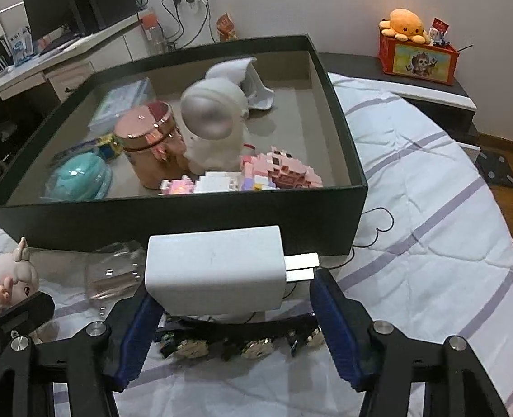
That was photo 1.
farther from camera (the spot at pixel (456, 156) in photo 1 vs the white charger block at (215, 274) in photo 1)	spot at pixel (456, 156) in photo 1
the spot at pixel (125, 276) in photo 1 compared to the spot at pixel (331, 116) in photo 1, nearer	spot at pixel (125, 276) in photo 1
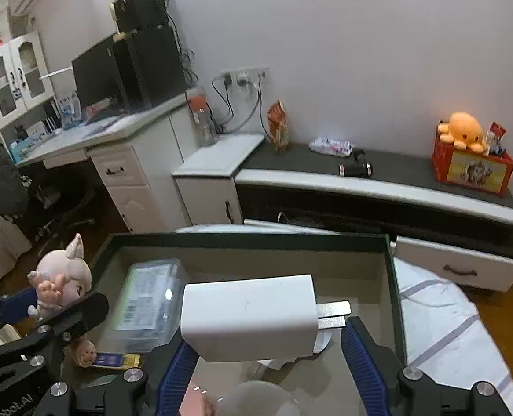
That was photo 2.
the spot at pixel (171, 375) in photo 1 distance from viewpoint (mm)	118
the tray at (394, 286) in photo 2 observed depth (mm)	166
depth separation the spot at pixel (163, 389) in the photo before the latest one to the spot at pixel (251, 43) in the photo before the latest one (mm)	153
